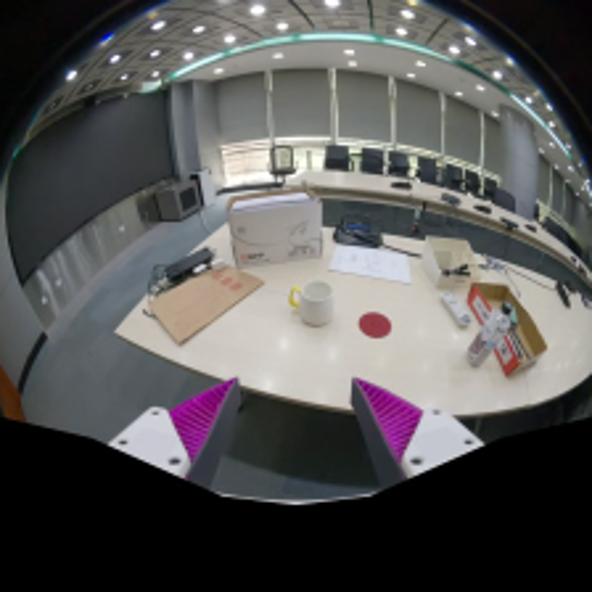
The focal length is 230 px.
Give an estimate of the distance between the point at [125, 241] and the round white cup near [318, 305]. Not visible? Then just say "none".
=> 3822 mm.
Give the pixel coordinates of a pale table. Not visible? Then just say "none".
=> [265, 358]
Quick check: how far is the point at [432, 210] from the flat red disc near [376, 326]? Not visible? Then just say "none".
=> 1709 mm.
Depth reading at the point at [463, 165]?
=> 3921 mm.
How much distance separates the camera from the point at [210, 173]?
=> 3704 mm.
